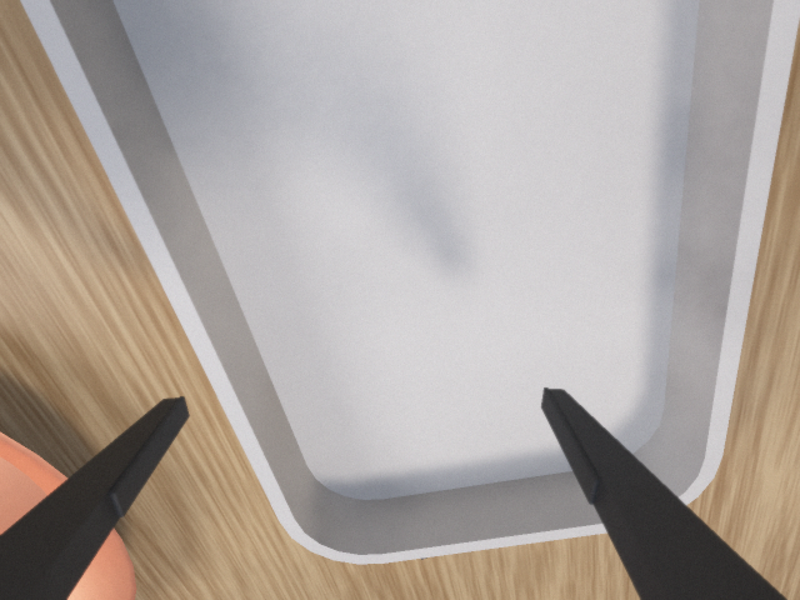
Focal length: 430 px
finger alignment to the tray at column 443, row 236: 27 millimeters right / 40 millimeters up
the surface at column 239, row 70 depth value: 134 millimeters
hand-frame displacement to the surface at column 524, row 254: 58 millimeters right / 33 millimeters up / 44 millimeters forward
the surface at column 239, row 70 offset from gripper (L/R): 38 millimeters left
